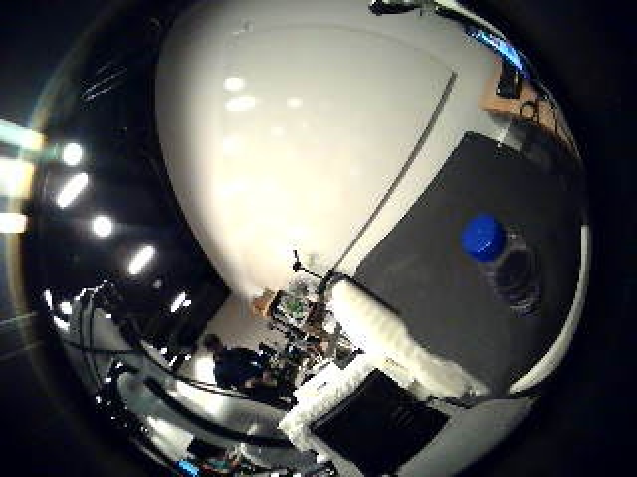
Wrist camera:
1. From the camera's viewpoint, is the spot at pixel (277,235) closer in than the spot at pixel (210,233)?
Yes
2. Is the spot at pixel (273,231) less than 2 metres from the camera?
Yes
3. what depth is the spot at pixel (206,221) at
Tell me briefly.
2.2 metres.
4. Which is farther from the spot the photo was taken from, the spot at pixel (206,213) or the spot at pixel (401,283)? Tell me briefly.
The spot at pixel (206,213) is further.
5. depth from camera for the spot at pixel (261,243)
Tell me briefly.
About 1.8 metres.
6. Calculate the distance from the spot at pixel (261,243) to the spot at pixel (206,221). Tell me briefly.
Roughly 1.3 metres.
